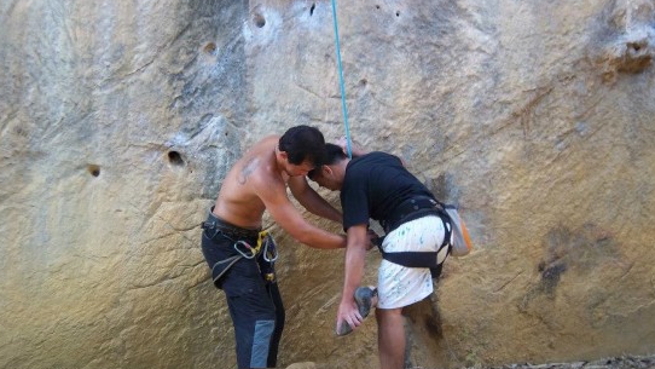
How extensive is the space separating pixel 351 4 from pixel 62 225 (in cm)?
188

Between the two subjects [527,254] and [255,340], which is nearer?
[255,340]

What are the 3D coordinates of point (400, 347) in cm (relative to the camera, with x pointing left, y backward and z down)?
(-32, -333, 72)

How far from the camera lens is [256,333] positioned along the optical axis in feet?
10.9

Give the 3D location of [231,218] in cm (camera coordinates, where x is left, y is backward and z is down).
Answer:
(44, -347, 16)

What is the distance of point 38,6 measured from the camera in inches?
150

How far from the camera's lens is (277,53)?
13.1 feet

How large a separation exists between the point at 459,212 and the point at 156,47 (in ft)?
5.87

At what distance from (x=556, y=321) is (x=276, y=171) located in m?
1.78

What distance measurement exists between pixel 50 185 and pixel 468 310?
2239 millimetres

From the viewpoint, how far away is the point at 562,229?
402cm

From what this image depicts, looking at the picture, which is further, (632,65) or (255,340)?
(632,65)

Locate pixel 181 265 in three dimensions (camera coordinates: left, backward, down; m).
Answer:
(0.74, -3.84, 0.41)

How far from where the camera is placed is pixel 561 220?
402 centimetres

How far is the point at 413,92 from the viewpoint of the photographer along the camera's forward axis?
13.1 feet

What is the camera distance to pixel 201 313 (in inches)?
152

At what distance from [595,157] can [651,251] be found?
0.60 meters

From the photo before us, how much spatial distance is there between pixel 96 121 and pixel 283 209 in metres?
1.18

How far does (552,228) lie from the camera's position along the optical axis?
402 centimetres

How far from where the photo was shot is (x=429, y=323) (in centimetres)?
405

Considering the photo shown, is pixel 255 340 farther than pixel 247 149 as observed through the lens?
No
